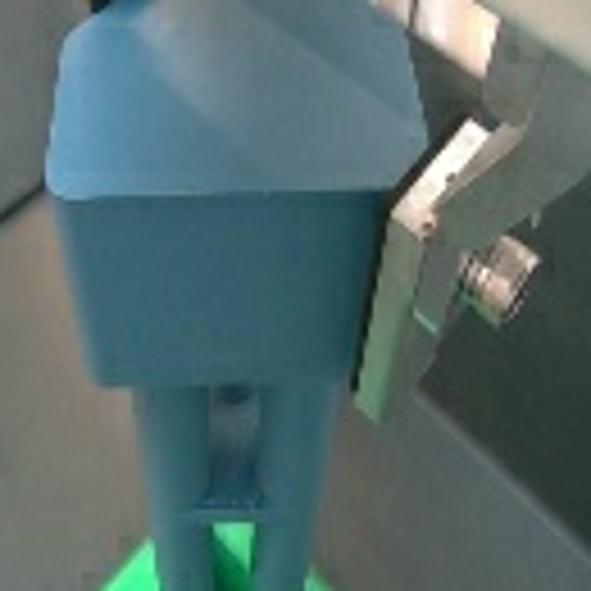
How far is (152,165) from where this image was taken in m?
0.113

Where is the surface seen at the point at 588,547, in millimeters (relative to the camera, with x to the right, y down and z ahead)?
(170, 111, 425)

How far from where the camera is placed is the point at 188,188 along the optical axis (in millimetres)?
111

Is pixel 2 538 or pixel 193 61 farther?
pixel 2 538

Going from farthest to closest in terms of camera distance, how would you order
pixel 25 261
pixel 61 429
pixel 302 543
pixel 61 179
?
pixel 25 261, pixel 61 429, pixel 302 543, pixel 61 179

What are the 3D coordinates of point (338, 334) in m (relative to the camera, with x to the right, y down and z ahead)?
(0.008, 0.006, 0.135)

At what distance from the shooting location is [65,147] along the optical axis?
11.3cm

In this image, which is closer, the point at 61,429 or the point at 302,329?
the point at 302,329

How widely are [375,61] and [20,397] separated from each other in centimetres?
38.5

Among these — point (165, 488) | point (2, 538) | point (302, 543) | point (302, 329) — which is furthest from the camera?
point (2, 538)

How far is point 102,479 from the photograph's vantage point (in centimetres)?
42.3

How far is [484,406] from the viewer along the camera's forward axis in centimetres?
44.3

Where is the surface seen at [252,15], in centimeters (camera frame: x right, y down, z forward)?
(-0.8, -3.8, 13.2)

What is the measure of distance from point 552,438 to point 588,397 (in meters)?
0.034

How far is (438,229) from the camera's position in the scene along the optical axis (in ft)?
0.350

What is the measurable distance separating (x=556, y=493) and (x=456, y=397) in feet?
0.233

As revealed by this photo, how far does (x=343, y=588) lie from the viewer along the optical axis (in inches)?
15.77

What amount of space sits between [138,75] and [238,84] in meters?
0.017

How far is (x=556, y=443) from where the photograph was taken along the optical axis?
1.362ft

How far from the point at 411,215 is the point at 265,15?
0.045 m

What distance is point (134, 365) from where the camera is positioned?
0.138m

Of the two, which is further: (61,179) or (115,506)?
(115,506)

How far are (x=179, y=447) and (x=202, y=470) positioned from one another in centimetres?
1.4
